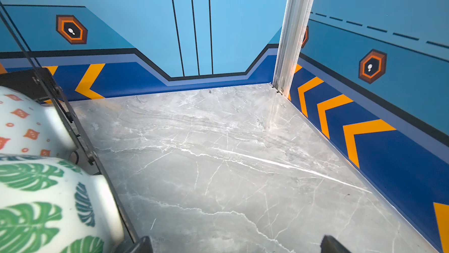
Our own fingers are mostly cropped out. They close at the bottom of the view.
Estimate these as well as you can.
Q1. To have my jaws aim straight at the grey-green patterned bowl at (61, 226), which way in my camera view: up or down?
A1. Move up in the image.

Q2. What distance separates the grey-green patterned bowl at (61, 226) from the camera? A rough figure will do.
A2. The grey-green patterned bowl at (61, 226) sits about 9 cm away.

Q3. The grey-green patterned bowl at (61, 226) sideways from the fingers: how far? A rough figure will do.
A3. Should be 9 cm left.

